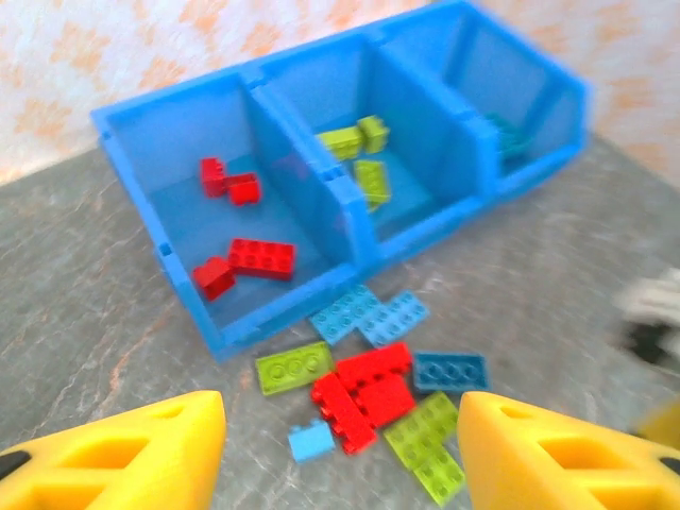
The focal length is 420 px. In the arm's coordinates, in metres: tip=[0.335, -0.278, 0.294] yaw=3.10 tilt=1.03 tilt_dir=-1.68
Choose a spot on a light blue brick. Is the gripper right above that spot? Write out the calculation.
Light blue brick: pixel (310, 441)
Where the gripper would land: (307, 492)
Gap right in the picture ~ 0.002 m
Gap up in the picture ~ 0.033 m
Picture right, in the arm's axes = (cos(yaw), sin(yaw)) = (cos(3.10), sin(3.10)) = (-0.999, 0.042)
Picture up, in the arm's axes = (-sin(yaw), cos(yaw)) = (-0.042, -0.999)
Move = gap right * picture right + gap up * picture up = 0.002 * (-0.999, 0.042) + 0.033 * (-0.042, -0.999) = (-0.003, -0.033) m
Goal = tip + move = (0.335, -0.278) + (-0.003, -0.033) = (0.332, -0.311) m
Distance to move = sqrt((-0.003)**2 + (-0.033)**2) = 0.033 m
Lined up (within 0.02 m)? 0.033 >= 0.02, so no
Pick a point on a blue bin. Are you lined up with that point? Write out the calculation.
Blue bin: pixel (256, 114)
Where the gripper would land: (307, 492)
Gap right in the picture ~ -0.065 m
Gap up in the picture ~ 0.328 m
Picture right, in the arm's axes = (cos(yaw), sin(yaw)) = (cos(3.10), sin(3.10)) = (-0.999, 0.042)
Picture up, in the arm's axes = (-sin(yaw), cos(yaw)) = (-0.042, -0.999)
Move = gap right * picture right + gap up * picture up = -0.065 * (-0.999, 0.042) + 0.328 * (-0.042, -0.999) = (0.051, -0.330) m
Goal = tip + move = (0.335, -0.278) + (0.051, -0.330) = (0.386, -0.608) m
Distance to move = sqrt(0.051**2 + (-0.330)**2) = 0.334 m
Lined up (within 0.02 m)? 0.334 >= 0.02, so no
